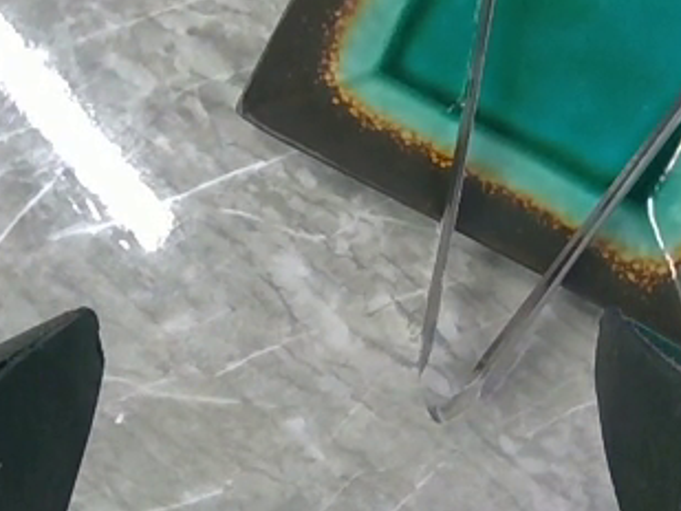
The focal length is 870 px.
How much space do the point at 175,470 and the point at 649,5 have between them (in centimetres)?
28.0

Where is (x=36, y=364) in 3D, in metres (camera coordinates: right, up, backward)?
(-0.043, -0.015, -0.125)

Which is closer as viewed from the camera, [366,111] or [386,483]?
[366,111]

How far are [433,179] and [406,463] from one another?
4.88 inches

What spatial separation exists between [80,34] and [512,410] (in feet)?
0.807

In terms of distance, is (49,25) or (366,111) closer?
(366,111)

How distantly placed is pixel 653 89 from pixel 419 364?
148 millimetres

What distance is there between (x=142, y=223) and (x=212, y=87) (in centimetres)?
6.6

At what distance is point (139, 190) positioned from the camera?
14.85 inches

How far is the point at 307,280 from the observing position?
37.3 centimetres

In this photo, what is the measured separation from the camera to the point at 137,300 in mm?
381

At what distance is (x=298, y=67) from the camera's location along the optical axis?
34.3cm

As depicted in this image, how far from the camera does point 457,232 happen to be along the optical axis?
1.197 feet

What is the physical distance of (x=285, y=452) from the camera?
1.246 ft

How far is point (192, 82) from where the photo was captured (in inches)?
14.62

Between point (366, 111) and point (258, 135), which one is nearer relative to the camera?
point (366, 111)

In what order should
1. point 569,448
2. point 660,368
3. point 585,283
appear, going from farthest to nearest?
point 569,448 > point 585,283 > point 660,368

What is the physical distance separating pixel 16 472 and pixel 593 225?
25.9 centimetres

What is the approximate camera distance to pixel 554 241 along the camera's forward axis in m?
0.342

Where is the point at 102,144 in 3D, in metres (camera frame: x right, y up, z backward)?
(-0.103, 0.048, -0.377)

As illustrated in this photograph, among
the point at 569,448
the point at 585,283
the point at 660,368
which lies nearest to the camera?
the point at 660,368

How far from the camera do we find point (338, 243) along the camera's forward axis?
0.371 m

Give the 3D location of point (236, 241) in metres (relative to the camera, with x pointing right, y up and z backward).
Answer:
(-0.044, 0.006, -0.375)
